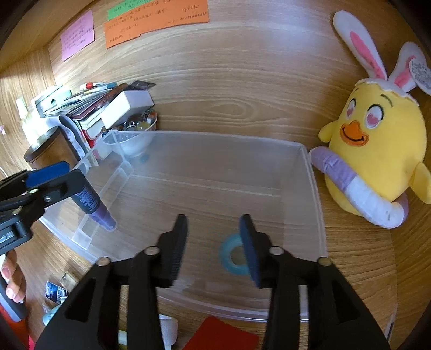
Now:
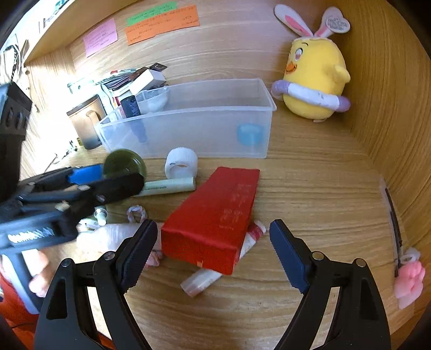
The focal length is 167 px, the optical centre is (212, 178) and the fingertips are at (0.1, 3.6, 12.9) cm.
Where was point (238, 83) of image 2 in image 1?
[267, 148]
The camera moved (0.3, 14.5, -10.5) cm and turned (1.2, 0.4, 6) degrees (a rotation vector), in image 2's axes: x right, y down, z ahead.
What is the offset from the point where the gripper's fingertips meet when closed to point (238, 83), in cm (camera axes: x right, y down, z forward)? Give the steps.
In image 1: (267, 148)
Lens distortion: too large to triangulate
Depth by eye ≈ 27.4 cm
Right of the camera ≈ 4.9 cm
Down from the camera ≈ -18.0 cm
Offset = (right, down, depth) - fingertips = (4.9, -18.0, 27.4) - (0.1, 3.6, 12.9) = (4.8, -21.6, 14.5) cm
Is that point where the fingertips would close? no
